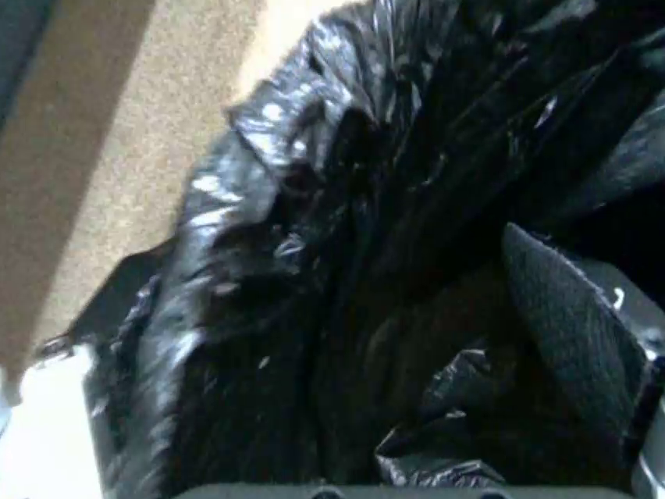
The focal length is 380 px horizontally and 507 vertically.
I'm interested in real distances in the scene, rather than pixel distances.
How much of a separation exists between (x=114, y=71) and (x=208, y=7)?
123 millimetres

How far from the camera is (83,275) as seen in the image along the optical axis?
15.71 inches

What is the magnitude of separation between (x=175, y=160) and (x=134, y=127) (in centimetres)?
5.9

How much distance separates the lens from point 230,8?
1.468 feet

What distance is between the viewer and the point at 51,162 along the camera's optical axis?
0.42 meters

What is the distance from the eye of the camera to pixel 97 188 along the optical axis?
0.42 meters

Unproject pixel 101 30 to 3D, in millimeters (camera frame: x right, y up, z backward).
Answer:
(-276, 197, -446)

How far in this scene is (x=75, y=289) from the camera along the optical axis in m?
0.40

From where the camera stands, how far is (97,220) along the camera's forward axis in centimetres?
41.0

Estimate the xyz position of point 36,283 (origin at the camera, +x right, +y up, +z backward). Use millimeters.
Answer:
(-314, -27, -399)

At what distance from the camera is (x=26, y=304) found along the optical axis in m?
0.40

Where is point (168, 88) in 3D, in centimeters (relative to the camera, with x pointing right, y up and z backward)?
(-19.0, 13.9, -43.4)

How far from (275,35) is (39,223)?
30.4cm

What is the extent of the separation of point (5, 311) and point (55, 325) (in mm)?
57

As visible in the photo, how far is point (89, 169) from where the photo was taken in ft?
1.38

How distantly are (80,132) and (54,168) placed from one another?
0.04m

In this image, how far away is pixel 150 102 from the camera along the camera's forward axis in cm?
43.2

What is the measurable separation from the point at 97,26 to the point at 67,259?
212 millimetres
